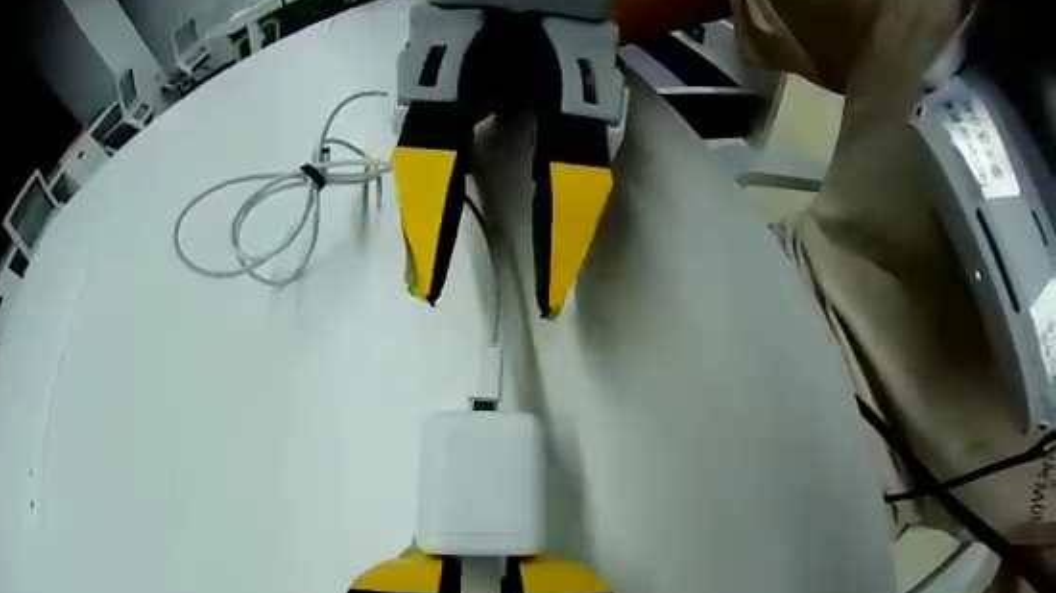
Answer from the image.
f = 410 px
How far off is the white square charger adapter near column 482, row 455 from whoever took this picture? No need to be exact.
10 cm

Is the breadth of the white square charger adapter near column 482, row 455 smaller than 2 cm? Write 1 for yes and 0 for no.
0

